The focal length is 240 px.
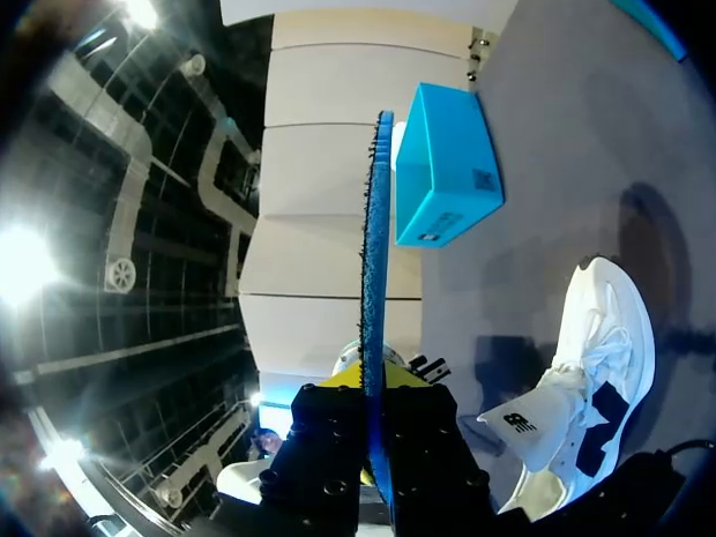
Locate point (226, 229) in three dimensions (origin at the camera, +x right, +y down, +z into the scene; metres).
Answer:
(-3.219, -0.962, 5.293)

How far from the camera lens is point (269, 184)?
1.89m

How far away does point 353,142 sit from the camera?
181.0 centimetres

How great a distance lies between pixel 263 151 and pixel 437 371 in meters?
2.16

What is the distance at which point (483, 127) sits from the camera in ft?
1.29

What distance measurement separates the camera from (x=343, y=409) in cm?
7.4

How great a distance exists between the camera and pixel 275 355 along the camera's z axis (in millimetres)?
1836

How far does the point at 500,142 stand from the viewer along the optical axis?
14.00 inches

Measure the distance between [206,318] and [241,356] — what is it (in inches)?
68.12

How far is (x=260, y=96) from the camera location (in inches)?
162.53

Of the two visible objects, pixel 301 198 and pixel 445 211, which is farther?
pixel 301 198

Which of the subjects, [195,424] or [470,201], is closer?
[470,201]

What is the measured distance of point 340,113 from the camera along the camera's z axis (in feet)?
5.65

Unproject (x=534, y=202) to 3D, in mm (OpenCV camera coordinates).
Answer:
(263, -102, 286)

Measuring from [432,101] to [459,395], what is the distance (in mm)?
683

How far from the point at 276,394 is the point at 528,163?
2234 mm

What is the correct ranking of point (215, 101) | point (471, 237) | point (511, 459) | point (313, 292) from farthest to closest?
point (215, 101)
point (313, 292)
point (471, 237)
point (511, 459)

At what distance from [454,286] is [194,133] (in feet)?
18.41

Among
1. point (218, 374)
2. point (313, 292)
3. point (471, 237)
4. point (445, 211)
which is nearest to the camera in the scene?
point (445, 211)

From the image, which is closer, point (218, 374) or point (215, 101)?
point (215, 101)

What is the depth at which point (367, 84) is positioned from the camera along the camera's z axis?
1.57m

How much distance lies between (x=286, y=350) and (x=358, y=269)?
0.87 m

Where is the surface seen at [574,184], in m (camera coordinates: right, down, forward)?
(0.263, -0.107, 0.196)
